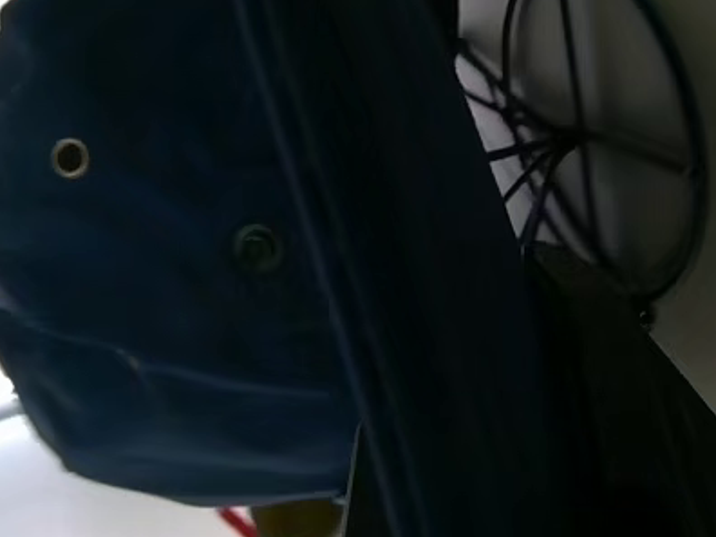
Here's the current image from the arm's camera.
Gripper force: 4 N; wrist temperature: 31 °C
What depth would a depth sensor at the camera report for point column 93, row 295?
0.143m.
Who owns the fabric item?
Can't tell from the photo.
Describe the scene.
A dark blue fabric item with round eyelets, which looks like a hat, fills much of the view. Black wire-like bars forming a curved frame stand against a pale surface at the upper right. The lower left is bright white, with a bit of red at the bottom edge.
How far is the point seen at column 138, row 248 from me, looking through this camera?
0.139m.
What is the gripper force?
4 N.
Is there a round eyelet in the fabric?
Yes, there are round eyelets in the fabric.
